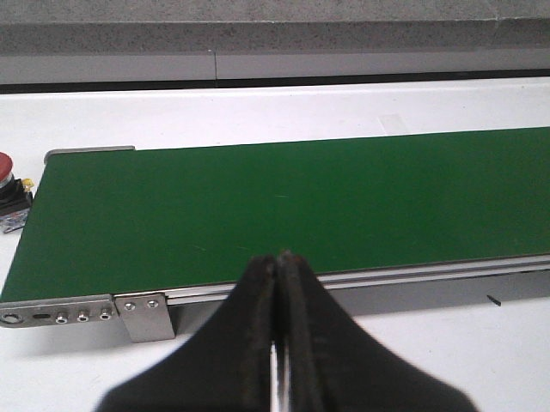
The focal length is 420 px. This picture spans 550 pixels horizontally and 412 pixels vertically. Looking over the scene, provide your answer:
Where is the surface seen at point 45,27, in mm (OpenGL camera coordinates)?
(-270, 188, -498)

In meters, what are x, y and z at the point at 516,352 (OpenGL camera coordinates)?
(0.194, -0.134, -0.343)

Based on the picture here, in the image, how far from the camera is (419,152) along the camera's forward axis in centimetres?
40.4

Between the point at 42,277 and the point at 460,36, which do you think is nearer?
the point at 42,277

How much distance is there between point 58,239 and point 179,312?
0.364 ft

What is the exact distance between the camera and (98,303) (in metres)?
0.289

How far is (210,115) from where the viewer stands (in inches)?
21.48

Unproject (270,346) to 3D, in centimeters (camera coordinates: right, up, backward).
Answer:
(-0.1, -3.2, -8.5)

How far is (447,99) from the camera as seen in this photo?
585 mm

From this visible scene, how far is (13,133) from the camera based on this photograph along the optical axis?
0.505 meters

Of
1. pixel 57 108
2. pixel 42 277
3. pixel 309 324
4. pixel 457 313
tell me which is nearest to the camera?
pixel 309 324

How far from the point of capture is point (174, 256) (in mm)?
314

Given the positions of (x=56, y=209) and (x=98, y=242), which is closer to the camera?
(x=98, y=242)

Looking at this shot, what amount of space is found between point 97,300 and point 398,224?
23.1 centimetres

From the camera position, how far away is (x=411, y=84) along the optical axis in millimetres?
609

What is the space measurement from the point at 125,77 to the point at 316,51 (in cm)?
25.9

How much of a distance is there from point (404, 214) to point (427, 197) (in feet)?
0.099

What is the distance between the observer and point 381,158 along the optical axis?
1.303 ft

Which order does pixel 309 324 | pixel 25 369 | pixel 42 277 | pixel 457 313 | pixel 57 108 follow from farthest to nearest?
1. pixel 57 108
2. pixel 457 313
3. pixel 25 369
4. pixel 42 277
5. pixel 309 324

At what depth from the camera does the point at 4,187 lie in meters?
0.372

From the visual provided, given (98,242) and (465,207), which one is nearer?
(98,242)

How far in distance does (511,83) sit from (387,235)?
1.405ft

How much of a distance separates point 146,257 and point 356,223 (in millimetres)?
165
